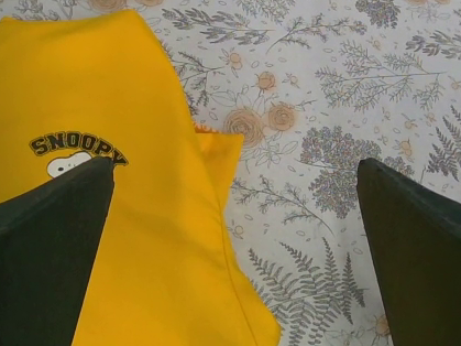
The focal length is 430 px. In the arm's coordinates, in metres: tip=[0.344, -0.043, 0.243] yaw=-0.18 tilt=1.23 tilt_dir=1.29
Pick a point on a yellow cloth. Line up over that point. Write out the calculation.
Yellow cloth: pixel (144, 216)
Where the gripper would land: (171, 213)
Error right in the picture ≈ -0.018 m
Error up in the picture ≈ -0.002 m
Picture right, in the arm's axes = (cos(yaw), sin(yaw)) = (cos(-0.18), sin(-0.18)) = (0.984, -0.179)
Picture up, in the arm's axes = (-sin(yaw), cos(yaw)) = (0.179, 0.984)
Move = error right × picture right + error up × picture up = -0.018 × (0.984, -0.179) + (-0.002) × (0.179, 0.984) = (-0.018, 0.001) m
New position = tip + move = (0.344, -0.043) + (-0.018, 0.001) = (0.326, -0.042) m
Distance to move = √((-0.018)² + 0.001²) = 0.018 m
Lined up to begin with (within 0.02 m)? 0.018 < 0.02, so yes
